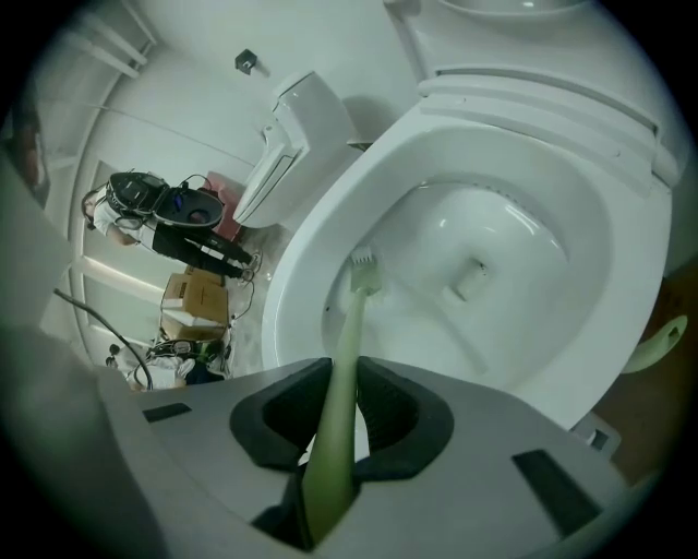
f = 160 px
please estimate depth for the spot at (424, 129)
Reply in plain English. The depth of the spot at (424, 129) is 6.7 inches.
Tell me how far into the scene the spot at (325, 373) sits, measured from the camera. Reply in plain English. The range from the camera to the spot at (325, 373) is 3.8 inches.
Quick check: how far is the toilet brush located at (340, 382) from the spot at (209, 313)? Reply in plain English. The Euclidean distance from the toilet brush located at (340, 382) to the spot at (209, 313) measures 67.0 inches.
Okay, the spot at (381, 385) versus the toilet brush located at (340, 382): which one's closer to the camera? Reply in plain English. Of the spot at (381, 385) and the toilet brush located at (340, 382), nearest the camera position is the spot at (381, 385).
Would the spot at (472, 195) be farther from the viewpoint than the spot at (442, 234)? True or false? False.
closer to camera: the spot at (373, 402) or the spot at (209, 313)? Reply in plain English. Of the spot at (373, 402) and the spot at (209, 313), the lower depth value goes to the spot at (373, 402).
